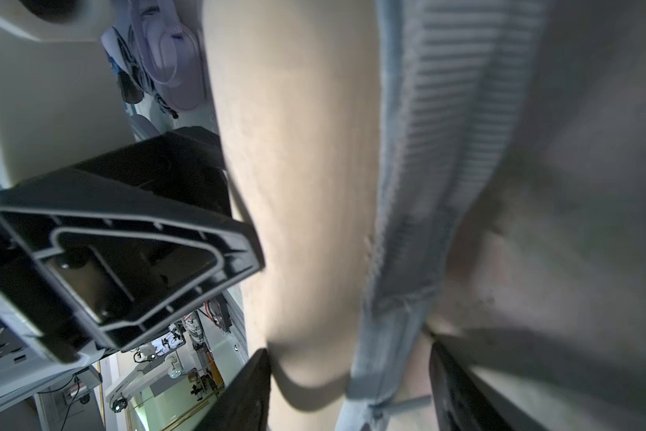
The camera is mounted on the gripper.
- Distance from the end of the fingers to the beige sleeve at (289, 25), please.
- 3.7 inches from the fingertips.
